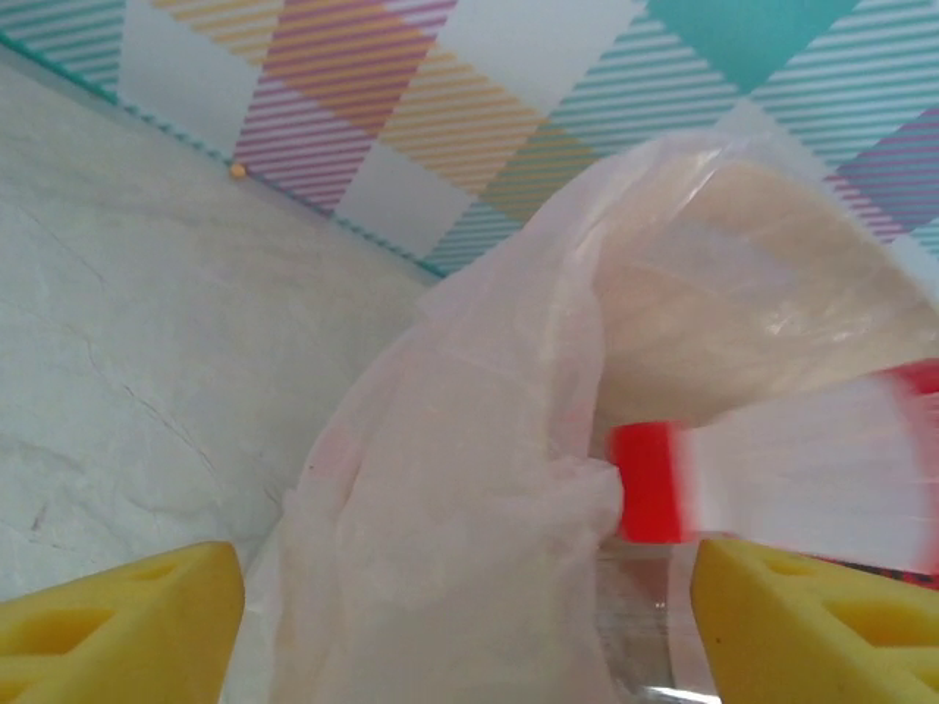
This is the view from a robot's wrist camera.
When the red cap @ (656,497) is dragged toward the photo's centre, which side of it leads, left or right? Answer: left
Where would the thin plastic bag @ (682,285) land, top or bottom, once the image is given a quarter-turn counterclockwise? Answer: top
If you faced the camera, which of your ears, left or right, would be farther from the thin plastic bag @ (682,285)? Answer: right
